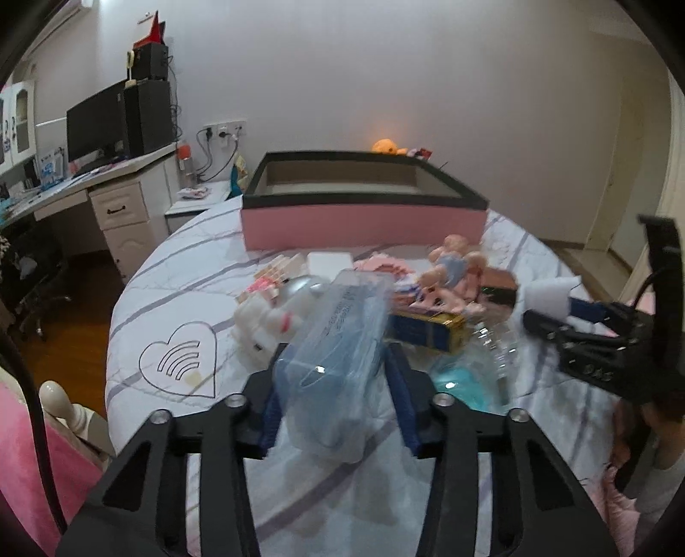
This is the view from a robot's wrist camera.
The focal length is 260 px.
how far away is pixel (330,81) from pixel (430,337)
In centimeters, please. 139.9cm
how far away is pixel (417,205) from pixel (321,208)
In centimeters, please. 9.7cm
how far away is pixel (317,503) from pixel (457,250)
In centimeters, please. 17.0cm
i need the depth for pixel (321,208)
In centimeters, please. 24.2cm
